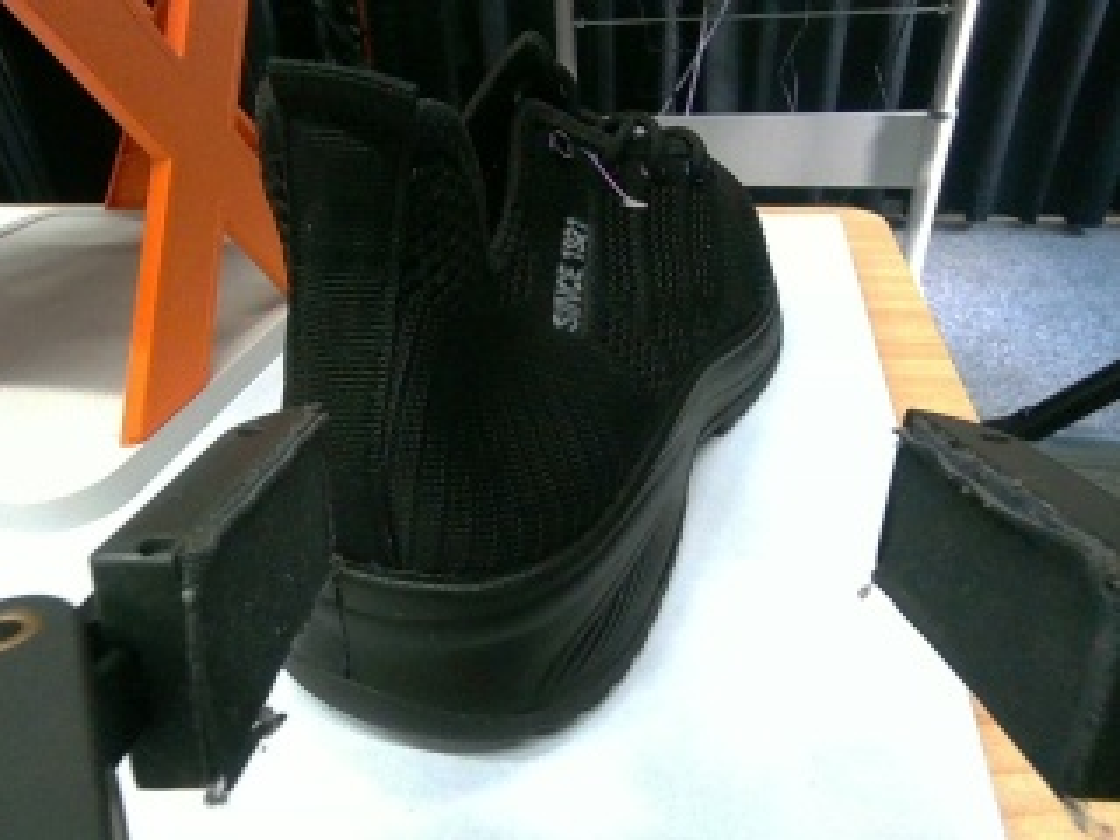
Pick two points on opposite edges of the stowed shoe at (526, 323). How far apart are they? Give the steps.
True span ≈ 15.9 cm
Endpoints: (512, 51), (547, 725)
Span in pixels = √((547 - 512)² + (725 - 51)²) = 675 px
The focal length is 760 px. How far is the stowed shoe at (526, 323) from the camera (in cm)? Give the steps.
Depth = focal length · true span / span in pixels = 760 · 15.9 / 675 = 17.9 cm
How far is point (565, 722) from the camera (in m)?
0.159
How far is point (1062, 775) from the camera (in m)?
0.072
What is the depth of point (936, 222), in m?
2.034
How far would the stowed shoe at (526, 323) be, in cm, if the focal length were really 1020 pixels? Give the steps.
Depth = focal length · true span / span in pixels = 1020 · 15.9 / 675 = 24.0 cm
